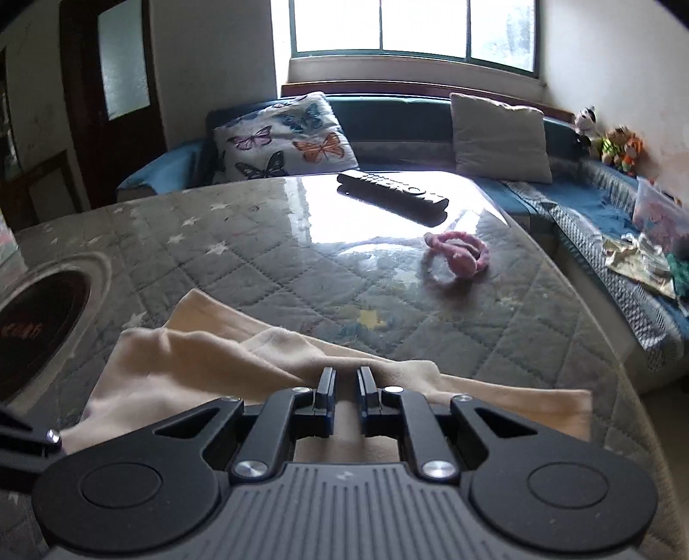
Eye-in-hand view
Operator: How far is the spot at (286, 227) from where the picture was taken?
Robot: 13.5 inches.
Operator: How far from the spot at (108, 364) is the spot at (286, 227)?
Robot: 9.3 inches.
Operator: From where this photo was taken, how far away is the spot at (296, 88)?
Robot: 67.4 inches.
Operator: depth from camera for the spot at (108, 364)
Robot: 6.2 inches.
Operator: Not the pixel distance, the real one: how far is the spot at (300, 27) from the spot at (296, 88)?
Robot: 27.5 inches.
Operator: How far into the scene is the spot at (472, 101), counting from the camera?
Robot: 53.5 inches.
Operator: Need the closer of the spot at (300, 27) and the spot at (218, 322) to the camera.
Robot: The spot at (218, 322).
Operator: Give an estimate of the distance between the spot at (407, 370) and the spot at (218, 322).
Robot: 5.2 inches.
